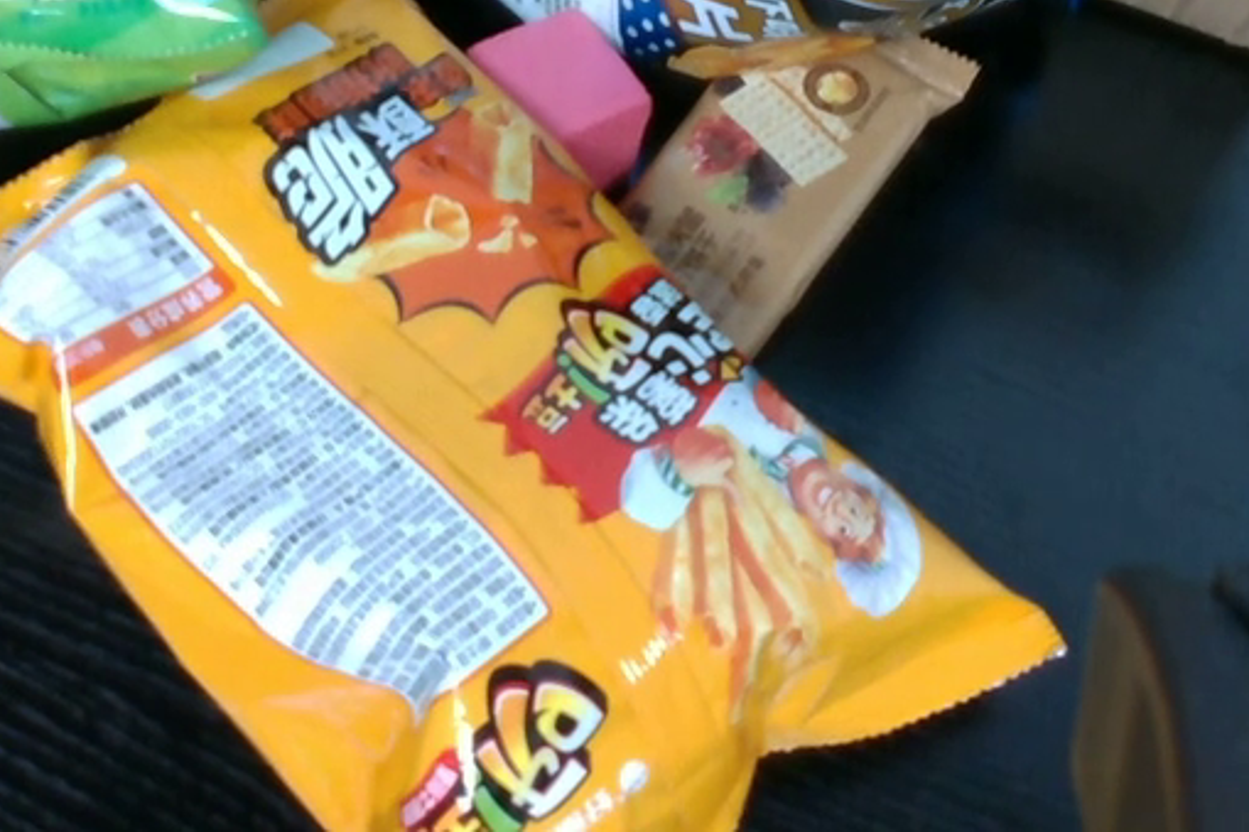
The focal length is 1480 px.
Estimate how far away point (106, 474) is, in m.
0.293
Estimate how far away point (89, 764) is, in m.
0.337
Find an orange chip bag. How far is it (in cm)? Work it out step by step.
Pixel: (393, 440)
Opposite edges: (212, 696), (653, 256)
Apparent size = √((653 − 212)² + (696 − 256)²) = 623 px
Real size ≈ 13.3 cm
Distance = focal length × real size ÷ apparent size = 1480 × 13.3 ÷ 623 = 31.6 cm
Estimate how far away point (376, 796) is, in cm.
27.0
